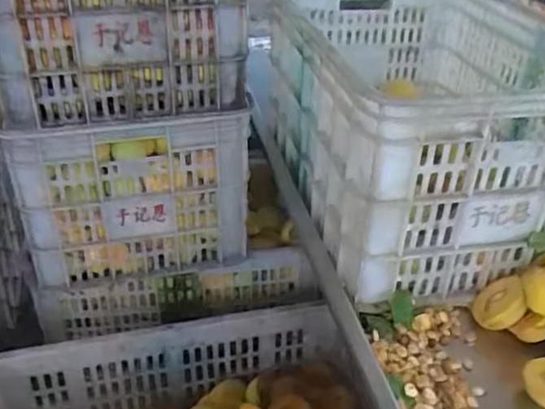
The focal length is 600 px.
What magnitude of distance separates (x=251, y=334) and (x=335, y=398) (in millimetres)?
150

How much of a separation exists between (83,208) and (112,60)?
0.718 feet

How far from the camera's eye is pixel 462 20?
992 mm

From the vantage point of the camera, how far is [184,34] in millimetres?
774

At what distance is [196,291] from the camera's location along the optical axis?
3.403 feet

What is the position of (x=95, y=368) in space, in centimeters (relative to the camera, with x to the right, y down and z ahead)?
(-24.3, 22.5, 83.5)

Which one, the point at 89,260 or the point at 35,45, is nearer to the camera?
the point at 35,45

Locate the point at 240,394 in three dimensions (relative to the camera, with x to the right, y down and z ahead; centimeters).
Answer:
(-4.5, 26.5, 84.7)

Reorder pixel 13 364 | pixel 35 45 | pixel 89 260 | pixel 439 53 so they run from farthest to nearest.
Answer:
pixel 439 53
pixel 89 260
pixel 13 364
pixel 35 45

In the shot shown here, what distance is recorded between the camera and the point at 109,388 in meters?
0.86

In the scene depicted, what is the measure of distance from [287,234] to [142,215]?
0.29 m

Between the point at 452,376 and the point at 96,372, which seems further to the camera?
the point at 96,372

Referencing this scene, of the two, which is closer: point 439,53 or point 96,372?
point 96,372

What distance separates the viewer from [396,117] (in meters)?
0.57

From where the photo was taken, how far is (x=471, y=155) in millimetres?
611

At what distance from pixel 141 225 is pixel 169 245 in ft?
0.19

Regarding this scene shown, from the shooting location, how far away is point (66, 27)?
2.361ft

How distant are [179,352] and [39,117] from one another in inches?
14.60

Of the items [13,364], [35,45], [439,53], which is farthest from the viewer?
[439,53]

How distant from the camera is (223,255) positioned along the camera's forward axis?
954 millimetres

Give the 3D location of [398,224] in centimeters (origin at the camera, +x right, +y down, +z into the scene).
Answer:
(13.2, 2.1, 63.2)

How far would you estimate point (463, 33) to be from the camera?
0.99 metres

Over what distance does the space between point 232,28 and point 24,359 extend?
0.53m
